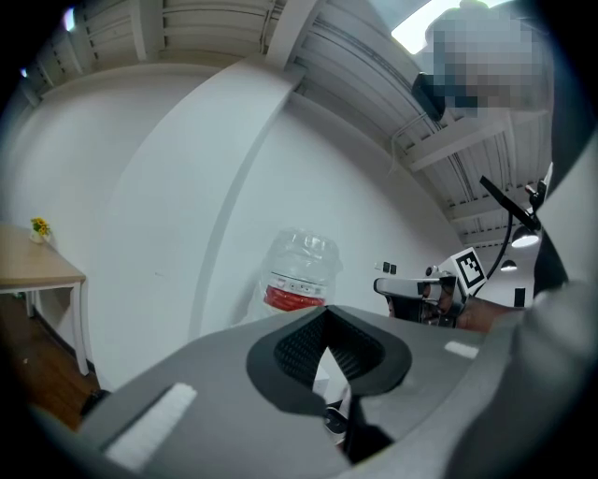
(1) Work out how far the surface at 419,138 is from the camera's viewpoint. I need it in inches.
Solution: Maybe 51.5in.
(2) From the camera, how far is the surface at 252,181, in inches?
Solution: 30.6in or so.
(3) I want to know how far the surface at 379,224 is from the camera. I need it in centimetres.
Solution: Looks like 119.3cm.
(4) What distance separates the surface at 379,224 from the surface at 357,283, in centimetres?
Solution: Approximately 58.0cm.
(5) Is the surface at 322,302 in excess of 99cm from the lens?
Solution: Nope.
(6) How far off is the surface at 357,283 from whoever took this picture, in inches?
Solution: Estimated at 40.0in.
